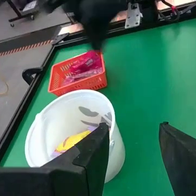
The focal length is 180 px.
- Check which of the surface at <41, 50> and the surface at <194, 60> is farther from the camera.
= surface at <41, 50>
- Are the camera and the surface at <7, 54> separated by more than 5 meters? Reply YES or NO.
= NO
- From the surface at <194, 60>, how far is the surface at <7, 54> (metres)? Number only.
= 3.44
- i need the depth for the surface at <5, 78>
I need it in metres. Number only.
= 2.72
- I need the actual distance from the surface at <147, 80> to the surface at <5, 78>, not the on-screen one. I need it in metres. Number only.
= 2.72
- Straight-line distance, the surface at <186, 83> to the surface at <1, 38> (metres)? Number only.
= 4.33
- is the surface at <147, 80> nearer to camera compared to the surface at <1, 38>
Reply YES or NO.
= YES
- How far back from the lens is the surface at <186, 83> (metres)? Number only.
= 0.37
